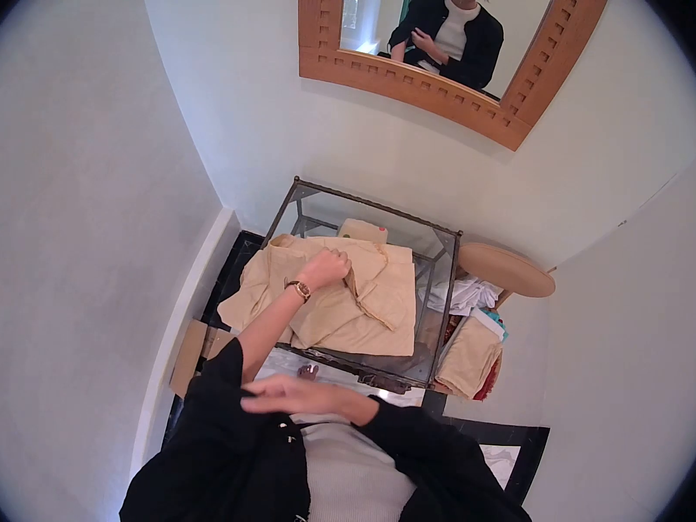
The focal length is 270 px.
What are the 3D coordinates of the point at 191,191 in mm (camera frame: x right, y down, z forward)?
(-658, -301, 970)

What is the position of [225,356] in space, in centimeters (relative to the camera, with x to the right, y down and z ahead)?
(-17.0, 13.4, 33.1)

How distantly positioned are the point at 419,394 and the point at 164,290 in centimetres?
145.5

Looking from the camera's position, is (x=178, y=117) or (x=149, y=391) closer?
(x=178, y=117)

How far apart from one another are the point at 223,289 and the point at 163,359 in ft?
1.899

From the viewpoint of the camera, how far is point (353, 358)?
76.2 centimetres

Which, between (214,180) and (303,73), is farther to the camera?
(214,180)

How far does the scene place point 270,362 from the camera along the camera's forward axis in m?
1.357

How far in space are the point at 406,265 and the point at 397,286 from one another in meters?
0.080

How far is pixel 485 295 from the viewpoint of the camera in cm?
97.8

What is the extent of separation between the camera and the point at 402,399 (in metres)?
1.369

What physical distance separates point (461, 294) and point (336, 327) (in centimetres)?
52.3

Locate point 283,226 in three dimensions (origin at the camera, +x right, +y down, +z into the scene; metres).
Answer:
(-0.390, -0.214, 1.599)

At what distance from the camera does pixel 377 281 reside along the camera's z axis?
69.4 centimetres

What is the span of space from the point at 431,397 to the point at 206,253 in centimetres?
148.2

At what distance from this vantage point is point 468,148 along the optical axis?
607mm

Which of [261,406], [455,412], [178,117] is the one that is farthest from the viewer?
[455,412]

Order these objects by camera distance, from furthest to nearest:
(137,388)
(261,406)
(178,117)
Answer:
(137,388), (178,117), (261,406)

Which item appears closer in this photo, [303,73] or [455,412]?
[303,73]

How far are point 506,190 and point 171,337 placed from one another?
1.460 m

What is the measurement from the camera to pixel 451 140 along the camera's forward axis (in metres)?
0.602

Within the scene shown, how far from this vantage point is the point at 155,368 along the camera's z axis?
0.957 meters

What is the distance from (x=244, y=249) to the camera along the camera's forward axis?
1.626 metres
